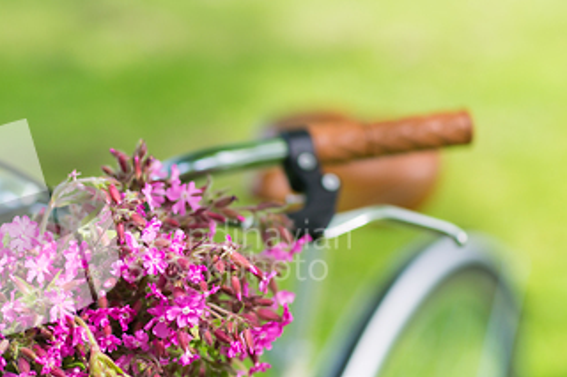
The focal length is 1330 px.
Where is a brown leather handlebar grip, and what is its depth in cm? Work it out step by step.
Pixel: (388, 135)
Edge pixels: (314, 142), (472, 128)
Size in the image = sqrt((472 - 314)^2 + (142 - 128)^2) = 159 px
Physical size: about 10.8 cm
Depth = focal length * physical size / size in the image = 1330 * 10.8 / 159 = 90.3 cm
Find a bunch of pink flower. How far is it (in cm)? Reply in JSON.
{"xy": [114, 310], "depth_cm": 68.5}
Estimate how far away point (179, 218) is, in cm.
71.4
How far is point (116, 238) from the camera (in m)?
0.685
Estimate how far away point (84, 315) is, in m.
0.682
